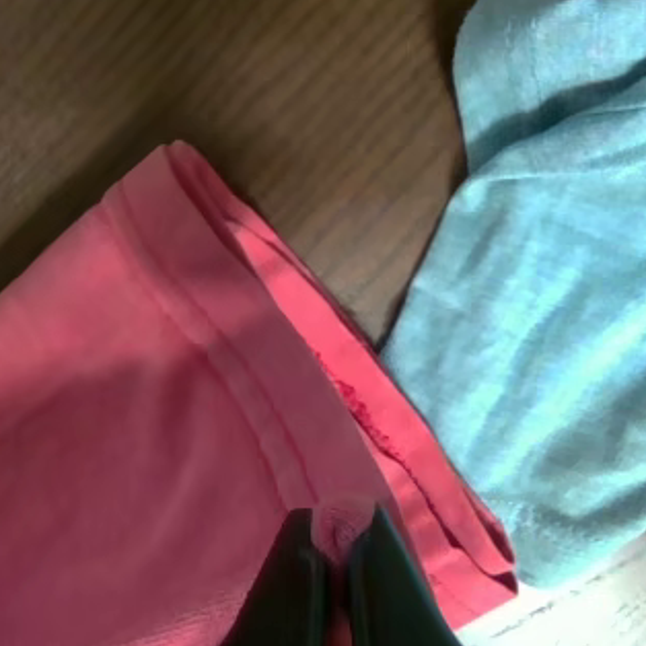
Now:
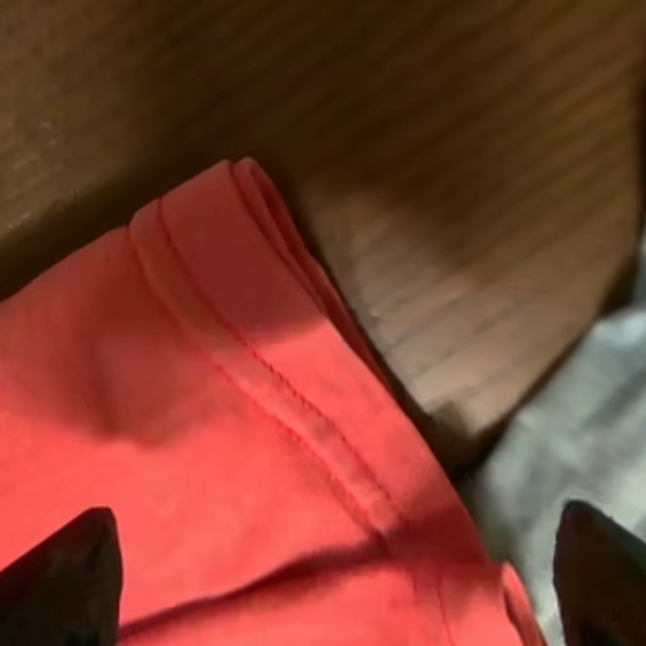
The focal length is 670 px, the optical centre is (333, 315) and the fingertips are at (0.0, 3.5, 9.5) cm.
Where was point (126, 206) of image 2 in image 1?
[95, 191]
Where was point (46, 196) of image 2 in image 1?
[40, 195]
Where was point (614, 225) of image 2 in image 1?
[439, 128]
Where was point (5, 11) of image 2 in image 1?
out of view
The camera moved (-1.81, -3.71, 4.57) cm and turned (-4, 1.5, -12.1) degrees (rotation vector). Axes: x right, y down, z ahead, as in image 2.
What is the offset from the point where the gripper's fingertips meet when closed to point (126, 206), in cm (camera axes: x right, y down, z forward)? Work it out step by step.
In image 1: (95, 191)
Lens distortion: small
Without the rotation = (95, 191) rotated by (4, -1.5, 12.1) degrees = (108, 90)
Shift in y = 90 - 206 = -116 px
Pixels from centre = 90 - 315 = -225 px
Depth = (focal length × move down - pixels from centre × move ahead) / shift = (670 × (-3.71) - (-225) × 4.57) / (-116) = (-2485.7 - (-1028.25)) / (-116) = -1457.45 / (-116) = 12.6 cm
Right of the camera = (x - centre x) × depth / focal length = (126 - 333) × 12.6 / 670 = -3.9 cm
Down from the camera = (y - centre y) × depth / focal length = (206 - 315) × 12.6 / 670 = -2.0 cm
From the fingertips = (right, down, depth) - fingertips = (-3.9, -2.0, 12.6) - (0.0, 3.5, 9.5) = (-3.9, -5.5, 3.1) cm
Between the fingers? no
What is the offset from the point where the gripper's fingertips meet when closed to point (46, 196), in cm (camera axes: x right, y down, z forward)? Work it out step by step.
In image 1: (40, 195)
Lens distortion: small
Without the rotation = (40, 195) rotated by (4, -1.5, 12.1) degrees = (51, 82)
Shift in y = 82 - 196 = -114 px
Pixels from centre = 82 - 315 = -233 px
Depth = (focal length × move down - pixels from centre × move ahead) / shift = (670 × (-3.71) - (-233) × 4.57) / (-114) = (-2485.7 - (-1064.81)) / (-114) = -1420.89 / (-114) = 12.5 cm
Right of the camera = (x - centre x) × depth / focal length = (46 - 333) × 12.5 / 670 = -5.4 cm
Down from the camera = (y - centre y) × depth / focal length = (196 - 315) × 12.5 / 670 = -2.2 cm
From the fingertips = (right, down, depth) - fingertips = (-5.4, -2.2, 12.5) - (0.0, 3.5, 9.5) = (-5.4, -5.7, 3.0) cm
Between the fingers? no
